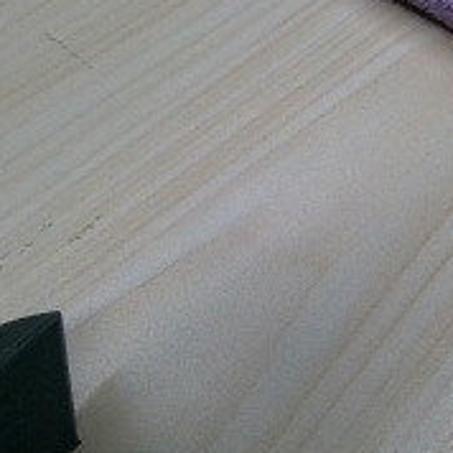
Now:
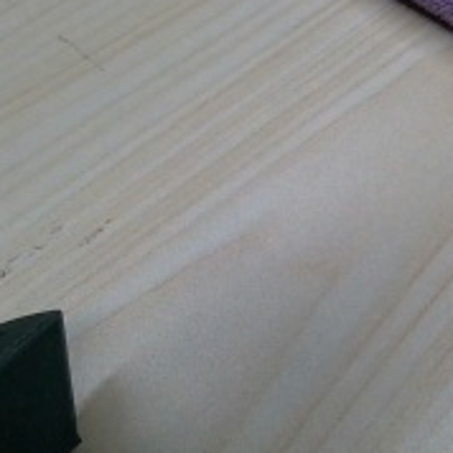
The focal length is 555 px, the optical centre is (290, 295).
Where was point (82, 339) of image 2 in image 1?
[74, 335]
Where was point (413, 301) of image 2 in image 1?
[402, 291]
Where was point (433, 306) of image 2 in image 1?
[422, 296]
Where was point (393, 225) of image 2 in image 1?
[381, 216]
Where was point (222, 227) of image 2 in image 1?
[212, 221]
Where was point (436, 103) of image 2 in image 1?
[422, 95]
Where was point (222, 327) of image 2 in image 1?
[213, 319]
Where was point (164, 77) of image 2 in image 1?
[152, 74]
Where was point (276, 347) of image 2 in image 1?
[266, 339]
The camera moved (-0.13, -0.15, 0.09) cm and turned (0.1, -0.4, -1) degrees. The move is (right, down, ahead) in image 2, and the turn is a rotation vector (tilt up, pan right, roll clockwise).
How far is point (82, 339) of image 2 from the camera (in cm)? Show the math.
Same point in image 1: (74, 335)
Lens distortion: small
Without the rotation = (74, 335) rotated by (-0.1, 0.4, 1) degrees = (78, 332)
Parallax in y = 332 - 339 = -7 px, too small to triangulate
Estimated depth ≈ 10.6 cm
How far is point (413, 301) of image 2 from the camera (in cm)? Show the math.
Same point in image 1: (402, 291)
Lens distortion: small
Without the rotation = (402, 291) rotated by (-0.1, 0.4, 1) degrees = (406, 294)
Parallax in x = 406 - 413 = -7 px, too small to triangulate
Estimated depth ≈ 11.0 cm
